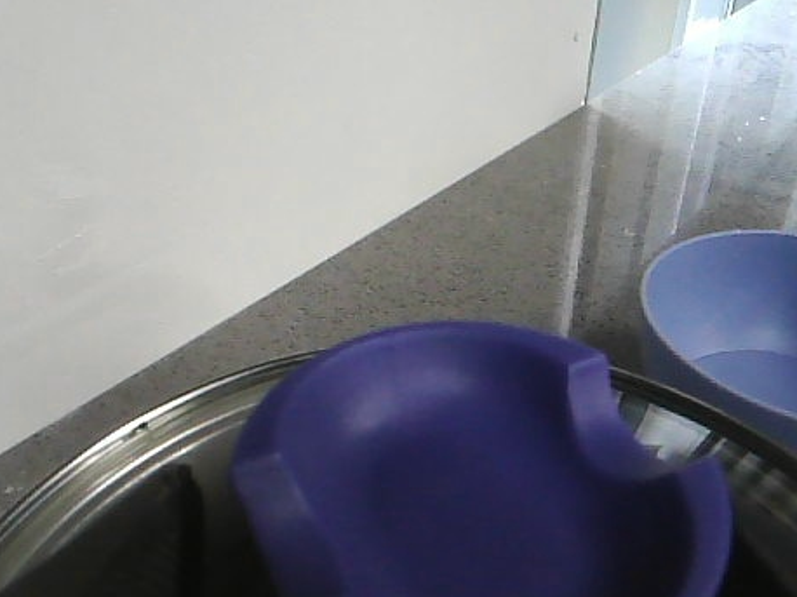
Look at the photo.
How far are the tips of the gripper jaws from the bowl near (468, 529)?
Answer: 10 millimeters
